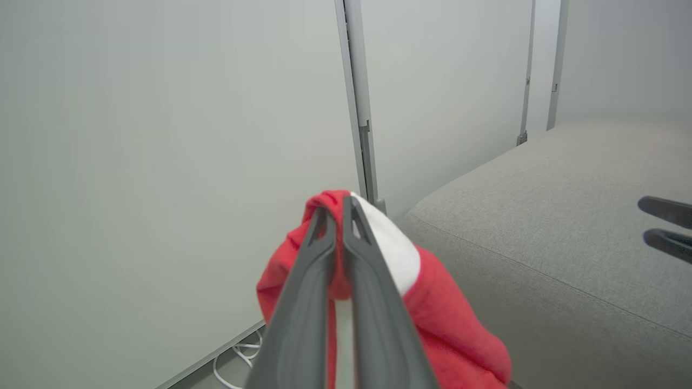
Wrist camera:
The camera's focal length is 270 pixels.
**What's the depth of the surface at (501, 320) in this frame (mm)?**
419 mm.

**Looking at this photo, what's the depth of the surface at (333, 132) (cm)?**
70.3 cm.

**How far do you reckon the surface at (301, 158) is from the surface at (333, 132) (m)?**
0.112 m.

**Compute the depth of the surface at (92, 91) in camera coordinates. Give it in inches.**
15.8 in.

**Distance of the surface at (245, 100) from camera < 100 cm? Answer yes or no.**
Yes.

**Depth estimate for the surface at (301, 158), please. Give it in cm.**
66.2 cm.

